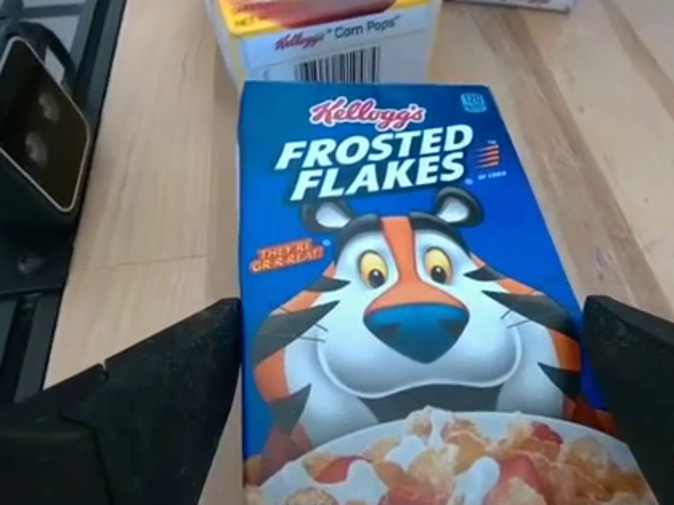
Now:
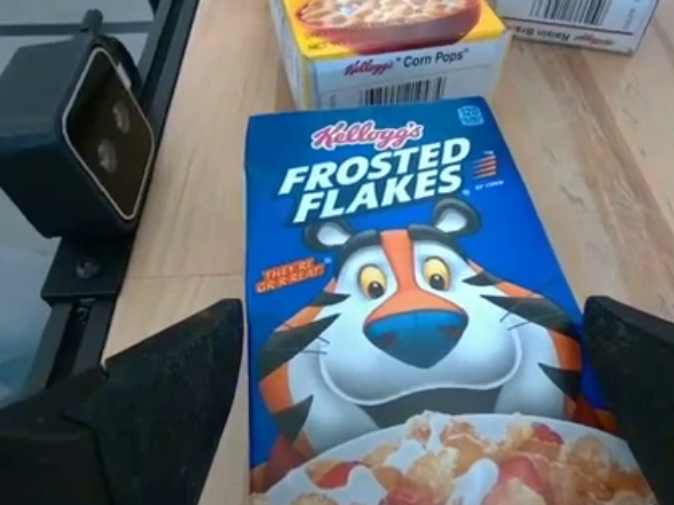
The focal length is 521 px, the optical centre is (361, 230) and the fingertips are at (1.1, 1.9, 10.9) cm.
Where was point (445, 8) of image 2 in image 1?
out of view
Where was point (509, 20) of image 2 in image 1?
out of view
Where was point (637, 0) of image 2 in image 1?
out of view
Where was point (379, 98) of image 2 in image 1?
[314, 71]
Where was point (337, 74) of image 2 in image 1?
[268, 49]
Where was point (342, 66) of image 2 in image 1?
[272, 41]
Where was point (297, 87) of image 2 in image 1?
[231, 65]
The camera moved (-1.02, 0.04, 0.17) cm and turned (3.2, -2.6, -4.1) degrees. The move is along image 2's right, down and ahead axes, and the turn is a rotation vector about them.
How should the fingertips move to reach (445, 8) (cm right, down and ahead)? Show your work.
Same point in image 1: out of view, so can't triangulate
Depth: about 18.0 cm
Right of the camera = (x - centre x) * depth / focal length = (445 - 361) * 18.0 / 521 = 2.9 cm
Down from the camera = (y - centre y) * depth / focal length = (8 - 230) * 18.0 / 521 = -7.7 cm
Offset = (right, down, depth) - fingertips = (2.9, -7.7, 18.0) - (1.1, 1.9, 10.9) = (1.8, -9.6, 7.1) cm
Is that point where the fingertips would close? no
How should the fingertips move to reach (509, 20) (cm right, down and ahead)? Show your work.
Same point in image 1: out of view, so can't triangulate
Depth: about 23.5 cm
Right of the camera = (x - centre x) * depth / focal length = (509 - 361) * 23.5 / 521 = 6.7 cm
Down from the camera = (y - centre y) * depth / focal length = (20 - 230) * 23.5 / 521 = -9.5 cm
Offset = (right, down, depth) - fingertips = (6.7, -9.5, 23.5) - (1.1, 1.9, 10.9) = (5.6, -11.4, 12.6) cm
Is that point where the fingertips would close? no
